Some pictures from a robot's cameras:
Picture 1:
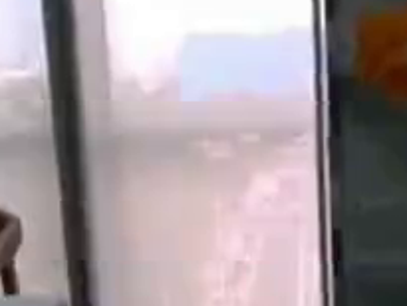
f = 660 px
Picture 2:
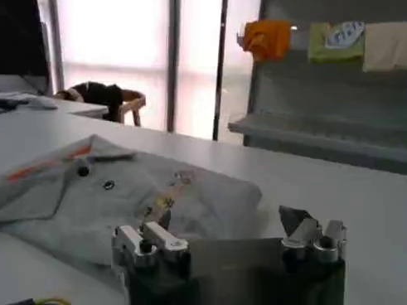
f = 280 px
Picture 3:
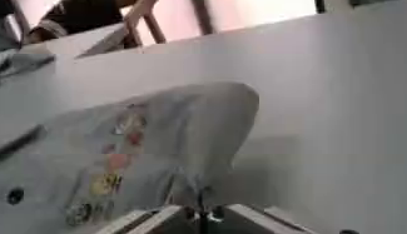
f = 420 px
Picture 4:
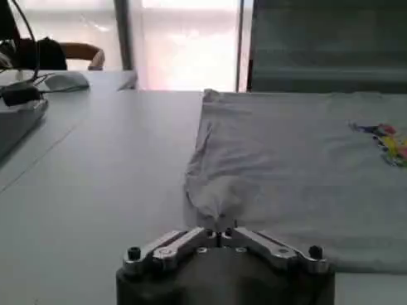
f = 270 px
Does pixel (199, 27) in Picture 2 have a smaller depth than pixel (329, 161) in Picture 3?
nope
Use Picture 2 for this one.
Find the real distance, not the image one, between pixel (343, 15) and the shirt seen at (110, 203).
4.6 feet
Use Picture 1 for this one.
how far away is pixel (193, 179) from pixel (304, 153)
1.0 feet
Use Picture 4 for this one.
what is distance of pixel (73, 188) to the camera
1.0 feet
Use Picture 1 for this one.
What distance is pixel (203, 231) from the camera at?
5.8 feet
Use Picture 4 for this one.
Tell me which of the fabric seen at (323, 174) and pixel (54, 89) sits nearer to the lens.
the fabric seen at (323, 174)
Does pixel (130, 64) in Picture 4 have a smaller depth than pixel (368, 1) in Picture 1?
nope
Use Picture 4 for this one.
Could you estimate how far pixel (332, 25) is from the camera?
4.5 feet
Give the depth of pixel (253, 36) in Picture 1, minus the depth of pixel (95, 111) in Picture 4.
3.8 feet
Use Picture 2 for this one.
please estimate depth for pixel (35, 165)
1.1 feet
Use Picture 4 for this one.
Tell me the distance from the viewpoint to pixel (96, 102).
1.9 feet
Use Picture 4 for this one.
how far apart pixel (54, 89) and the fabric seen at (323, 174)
2.0 feet
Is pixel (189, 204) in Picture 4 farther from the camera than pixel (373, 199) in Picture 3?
yep
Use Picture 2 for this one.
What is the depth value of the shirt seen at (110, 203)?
1.0 feet
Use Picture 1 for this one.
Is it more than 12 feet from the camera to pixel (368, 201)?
nope
